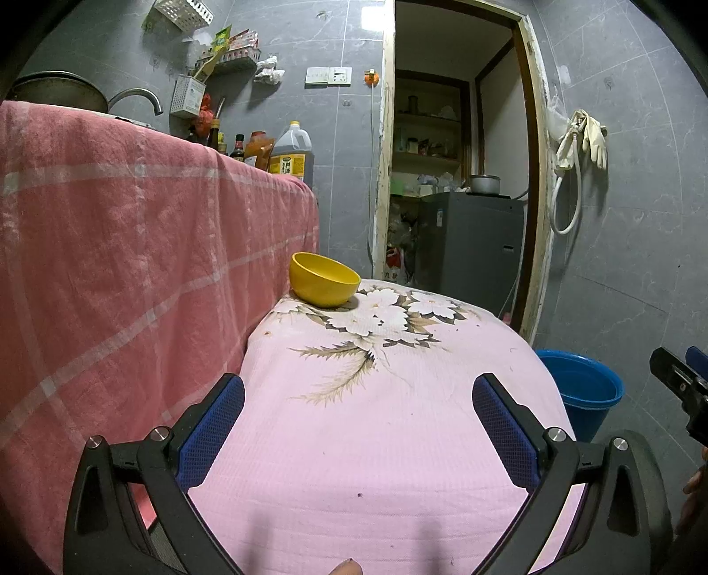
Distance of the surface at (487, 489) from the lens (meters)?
0.153m
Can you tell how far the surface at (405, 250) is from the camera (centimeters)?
192.3cm
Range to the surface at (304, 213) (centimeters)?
62.3cm
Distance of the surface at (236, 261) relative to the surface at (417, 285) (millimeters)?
1543mm
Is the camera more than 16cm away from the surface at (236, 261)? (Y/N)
Y
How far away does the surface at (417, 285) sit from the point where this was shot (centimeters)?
175.7cm
